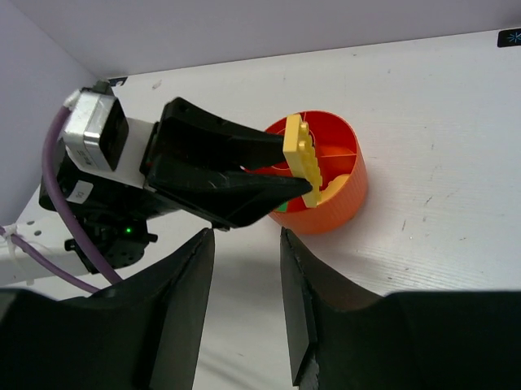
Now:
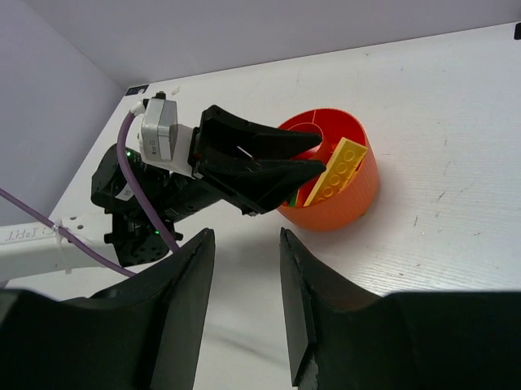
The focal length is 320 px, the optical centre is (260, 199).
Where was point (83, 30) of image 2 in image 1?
[56, 16]
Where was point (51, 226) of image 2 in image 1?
moved
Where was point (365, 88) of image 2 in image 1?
[353, 90]
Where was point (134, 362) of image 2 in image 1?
on the gripper
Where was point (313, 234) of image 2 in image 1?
[302, 237]
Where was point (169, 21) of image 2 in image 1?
[151, 12]
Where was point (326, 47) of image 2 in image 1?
[314, 46]
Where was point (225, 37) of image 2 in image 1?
[209, 31]
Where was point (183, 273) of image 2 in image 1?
on the gripper
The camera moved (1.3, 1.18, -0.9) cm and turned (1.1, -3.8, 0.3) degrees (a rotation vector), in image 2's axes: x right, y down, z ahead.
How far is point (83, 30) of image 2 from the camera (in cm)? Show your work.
Match in image 1: (56, 16)
Lens distortion: small
With the camera's turn undone = (56, 16) rotated by (-1.1, 3.8, -0.3) degrees = (86, 32)
Parallax in x = 86 − 83 = 3 px, too small to triangulate
Depth by eye ≈ 84.8 cm
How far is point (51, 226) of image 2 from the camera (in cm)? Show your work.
Match in image 1: it moved, so can't triangulate
Depth by eye ≈ 37.0 cm
